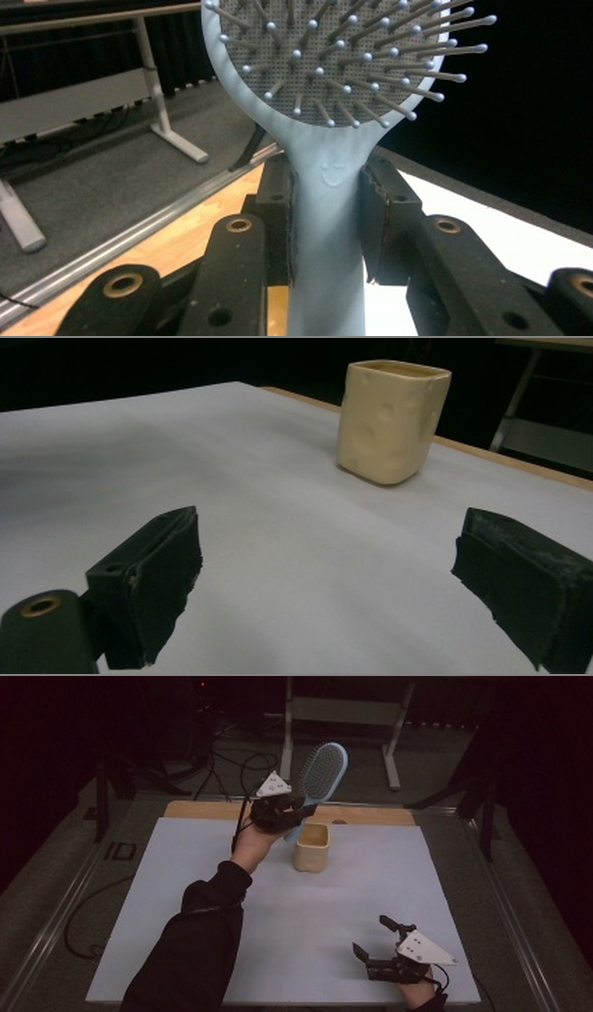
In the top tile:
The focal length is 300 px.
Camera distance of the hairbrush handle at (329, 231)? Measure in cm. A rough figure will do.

about 9 cm

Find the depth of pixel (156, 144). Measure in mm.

about 1741 mm

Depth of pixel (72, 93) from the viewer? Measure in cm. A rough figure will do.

about 139 cm

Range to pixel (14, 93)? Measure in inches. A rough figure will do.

about 52 in

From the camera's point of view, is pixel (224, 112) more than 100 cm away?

yes

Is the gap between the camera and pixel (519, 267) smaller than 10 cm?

no

